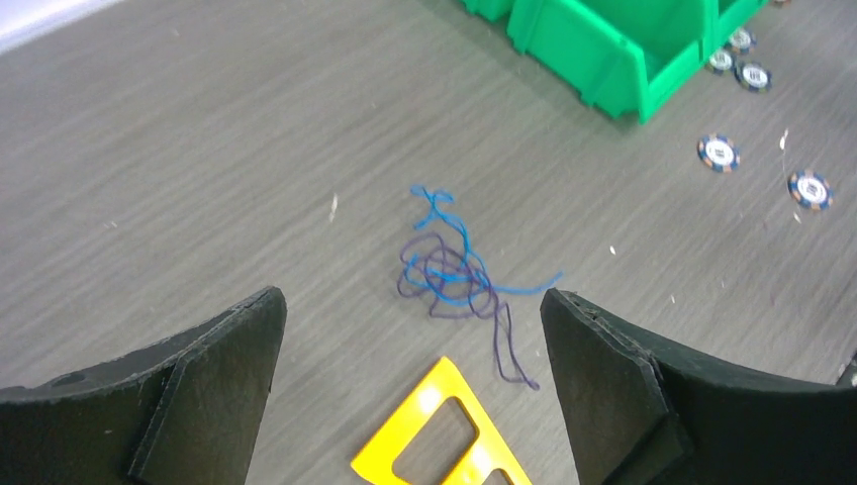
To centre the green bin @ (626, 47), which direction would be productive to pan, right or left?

right

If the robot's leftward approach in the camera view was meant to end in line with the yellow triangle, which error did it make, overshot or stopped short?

overshot

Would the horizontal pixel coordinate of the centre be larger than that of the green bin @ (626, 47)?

no

